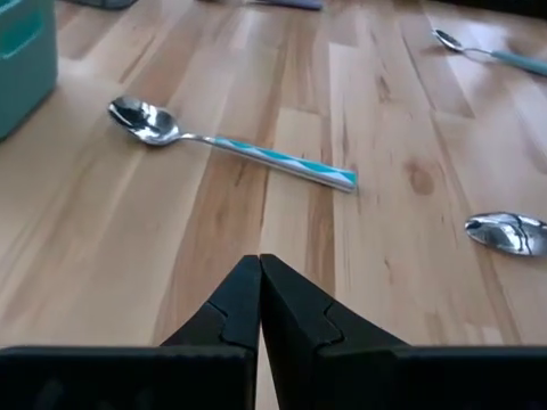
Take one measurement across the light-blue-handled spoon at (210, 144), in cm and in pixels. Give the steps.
Real size ≈ 17.3 cm
Edge pixels: (109, 110), (348, 191)
Apparent size = √((348 - 109)² + (191 - 110)²) = 252 px
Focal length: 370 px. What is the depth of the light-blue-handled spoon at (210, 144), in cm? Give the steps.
Depth = focal length · real size / apparent size = 370 · 17.3 / 252 = 25.4 cm
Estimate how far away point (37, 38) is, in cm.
24.2
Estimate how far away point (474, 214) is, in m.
0.248
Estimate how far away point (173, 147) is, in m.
0.261
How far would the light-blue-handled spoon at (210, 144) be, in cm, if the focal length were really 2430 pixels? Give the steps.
Depth = focal length · real size / apparent size = 2430 · 17.3 / 252 = 166.8 cm
